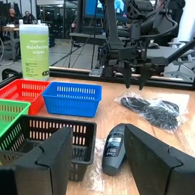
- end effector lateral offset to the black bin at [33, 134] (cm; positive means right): -11.3
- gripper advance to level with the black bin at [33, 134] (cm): 22.4
